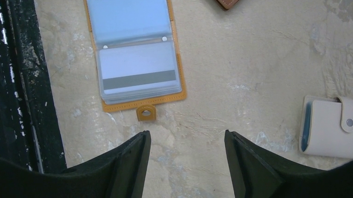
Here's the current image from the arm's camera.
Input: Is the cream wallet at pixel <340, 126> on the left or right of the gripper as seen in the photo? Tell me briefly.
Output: Right, I think.
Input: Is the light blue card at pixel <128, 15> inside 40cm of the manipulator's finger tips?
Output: yes
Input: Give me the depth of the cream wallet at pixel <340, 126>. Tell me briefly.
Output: Roughly 26cm.
